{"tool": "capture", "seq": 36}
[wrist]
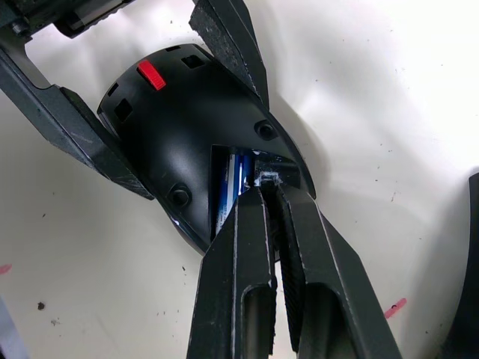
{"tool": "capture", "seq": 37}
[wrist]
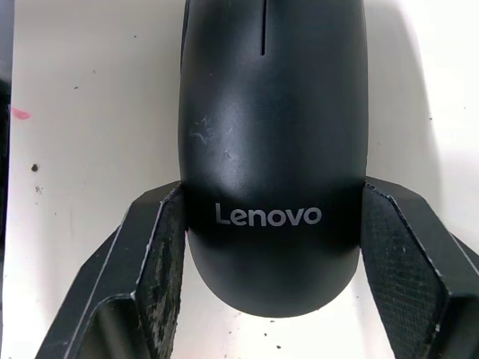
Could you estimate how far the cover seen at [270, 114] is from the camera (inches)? 3 inches
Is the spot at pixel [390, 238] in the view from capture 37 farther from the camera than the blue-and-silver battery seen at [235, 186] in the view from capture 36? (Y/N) N
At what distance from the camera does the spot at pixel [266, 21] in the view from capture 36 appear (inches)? 6 inches
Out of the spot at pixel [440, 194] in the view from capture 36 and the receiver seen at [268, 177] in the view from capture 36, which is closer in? The receiver seen at [268, 177] in the view from capture 36
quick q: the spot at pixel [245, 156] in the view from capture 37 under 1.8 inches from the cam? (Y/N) N
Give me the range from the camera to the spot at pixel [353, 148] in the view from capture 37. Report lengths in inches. 4 inches
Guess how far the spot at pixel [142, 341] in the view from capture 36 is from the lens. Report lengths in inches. 5 inches
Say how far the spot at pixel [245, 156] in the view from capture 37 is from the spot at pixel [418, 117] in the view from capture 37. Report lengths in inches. 3 inches
